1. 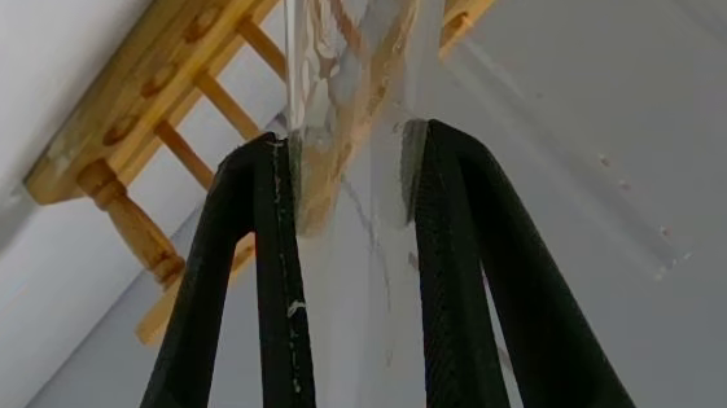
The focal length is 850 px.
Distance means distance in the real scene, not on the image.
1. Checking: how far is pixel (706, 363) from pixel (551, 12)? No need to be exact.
roughly 21 centimeters
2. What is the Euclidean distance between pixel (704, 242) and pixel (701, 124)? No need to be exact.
Just about 6 centimeters.
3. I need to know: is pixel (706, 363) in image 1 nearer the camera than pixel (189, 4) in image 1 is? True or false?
False
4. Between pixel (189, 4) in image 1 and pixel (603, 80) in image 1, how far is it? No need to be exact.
Straight line: 26 centimeters.
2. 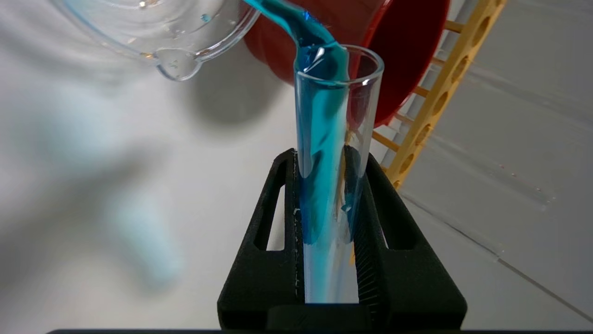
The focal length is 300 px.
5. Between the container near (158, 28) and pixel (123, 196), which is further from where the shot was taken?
Pixel (123, 196) is further away.
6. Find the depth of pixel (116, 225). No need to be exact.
About 19 centimeters.
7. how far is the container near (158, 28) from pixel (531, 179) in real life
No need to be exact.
Approximately 45 centimeters.
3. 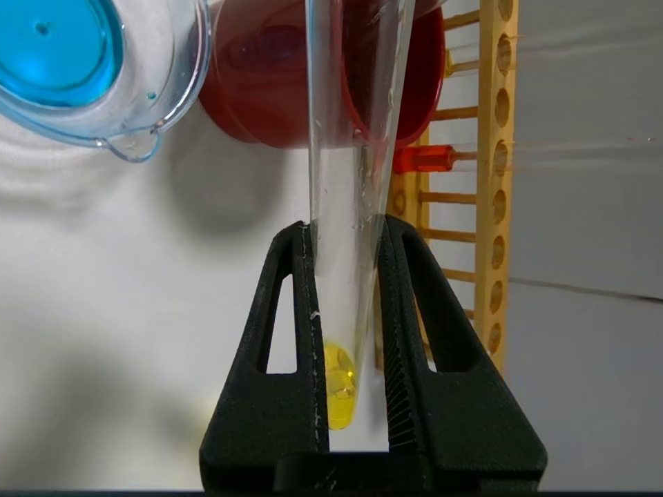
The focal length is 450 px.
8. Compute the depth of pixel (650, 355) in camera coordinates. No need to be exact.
It's roughly 43 centimeters from the lens.
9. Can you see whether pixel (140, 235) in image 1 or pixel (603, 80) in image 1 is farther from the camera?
Pixel (603, 80) in image 1 is the farther one.
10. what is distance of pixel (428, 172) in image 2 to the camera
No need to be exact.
It's 46 centimeters away.
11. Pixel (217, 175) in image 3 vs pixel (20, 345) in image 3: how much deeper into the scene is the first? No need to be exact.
Pixel (217, 175) in image 3 sits 6 centimeters further back.
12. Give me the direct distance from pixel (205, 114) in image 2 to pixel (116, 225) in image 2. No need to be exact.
9 centimeters
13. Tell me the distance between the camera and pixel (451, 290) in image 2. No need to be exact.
Somewhere near 8 centimeters.
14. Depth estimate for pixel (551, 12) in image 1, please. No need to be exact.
Somewhere near 48 centimeters.
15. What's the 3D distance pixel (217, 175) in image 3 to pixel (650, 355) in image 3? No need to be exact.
It's about 43 centimeters.
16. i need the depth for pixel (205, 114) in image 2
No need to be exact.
About 19 centimeters from the camera.
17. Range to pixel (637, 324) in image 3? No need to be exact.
Somewhere near 43 centimeters.
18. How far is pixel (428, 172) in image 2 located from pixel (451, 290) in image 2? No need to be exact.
The distance is about 42 centimeters.
